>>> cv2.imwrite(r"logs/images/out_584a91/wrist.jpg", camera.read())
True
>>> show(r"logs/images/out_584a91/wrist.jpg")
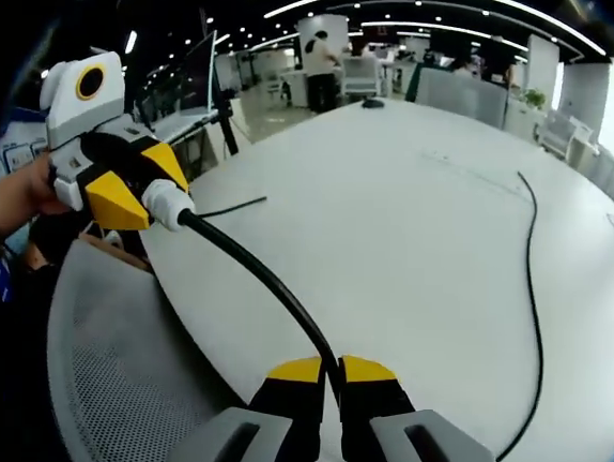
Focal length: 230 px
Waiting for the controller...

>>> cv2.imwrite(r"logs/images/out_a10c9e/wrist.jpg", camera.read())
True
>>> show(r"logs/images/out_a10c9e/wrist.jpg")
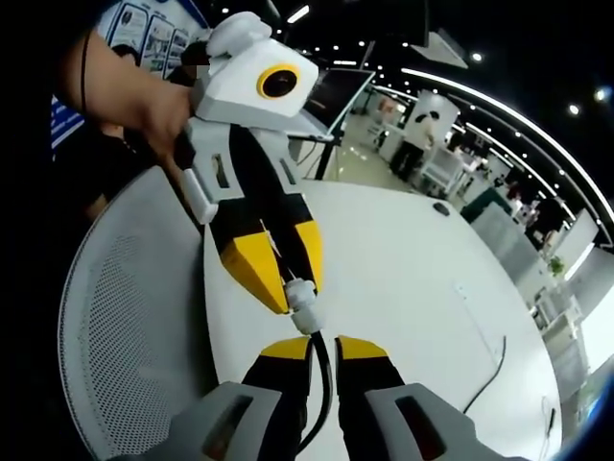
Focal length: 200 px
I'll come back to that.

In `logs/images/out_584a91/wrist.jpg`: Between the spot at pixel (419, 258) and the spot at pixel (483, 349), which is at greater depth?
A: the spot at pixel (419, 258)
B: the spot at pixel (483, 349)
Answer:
A
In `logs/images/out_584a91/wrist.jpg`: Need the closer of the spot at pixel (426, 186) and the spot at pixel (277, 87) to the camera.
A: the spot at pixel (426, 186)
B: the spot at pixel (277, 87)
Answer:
A
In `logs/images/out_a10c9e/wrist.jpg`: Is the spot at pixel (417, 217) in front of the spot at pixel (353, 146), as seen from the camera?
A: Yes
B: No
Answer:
A
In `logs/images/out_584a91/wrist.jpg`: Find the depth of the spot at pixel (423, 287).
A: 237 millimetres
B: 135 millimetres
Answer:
A
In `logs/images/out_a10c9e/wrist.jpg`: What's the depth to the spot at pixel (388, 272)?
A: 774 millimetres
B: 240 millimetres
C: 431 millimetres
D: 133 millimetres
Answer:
C
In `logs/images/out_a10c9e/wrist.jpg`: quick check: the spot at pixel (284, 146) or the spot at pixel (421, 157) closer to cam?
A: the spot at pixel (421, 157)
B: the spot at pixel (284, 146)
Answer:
B
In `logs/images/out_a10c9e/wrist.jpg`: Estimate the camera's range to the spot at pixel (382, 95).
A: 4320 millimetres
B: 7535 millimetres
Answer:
A
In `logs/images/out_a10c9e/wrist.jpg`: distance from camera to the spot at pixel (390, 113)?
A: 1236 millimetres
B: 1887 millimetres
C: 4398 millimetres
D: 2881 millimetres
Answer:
C
